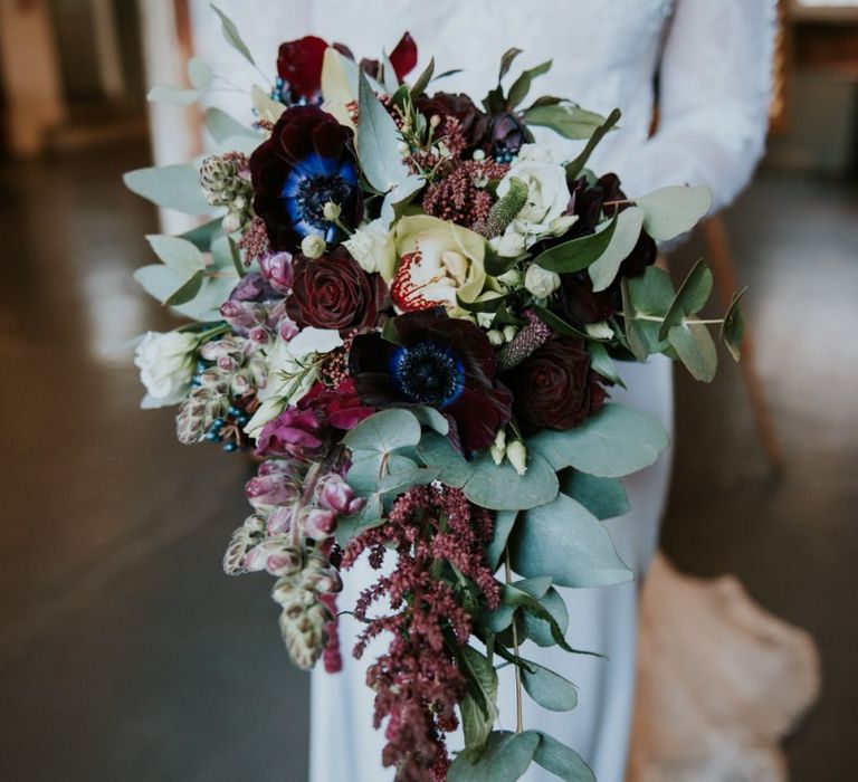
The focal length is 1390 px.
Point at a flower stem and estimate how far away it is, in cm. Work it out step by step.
Pixel: (515, 649)
Edges: (506, 546), (520, 732)
Size in pixels = sqrt((520 - 506)**2 + (732 - 546)**2) = 187 px
Real size ~ 9.8 cm
Distance = focal length * real size / size in pixels = 1390 * 9.8 / 187 = 72.8 cm
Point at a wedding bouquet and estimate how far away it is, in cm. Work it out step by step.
Pixel: (422, 374)
Edges: (339, 45), (501, 776)
Size in pixels = sqrt((501 - 339)**2 + (776 - 45)**2) = 749 px
Real size ~ 39.6 cm
Distance = focal length * real size / size in pixels = 1390 * 39.6 / 749 = 73.5 cm
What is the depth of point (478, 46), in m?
1.05
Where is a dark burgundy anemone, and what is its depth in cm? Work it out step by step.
Pixel: (435, 373)
Edges: (354, 337), (511, 408)
Size in pixels = sqrt((511 - 354)**2 + (408 - 337)**2) = 172 px
Real size ~ 8.7 cm
Distance = focal length * real size / size in pixels = 1390 * 8.7 / 172 = 70.3 cm
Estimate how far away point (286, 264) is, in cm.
74.4
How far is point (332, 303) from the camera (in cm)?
70.8
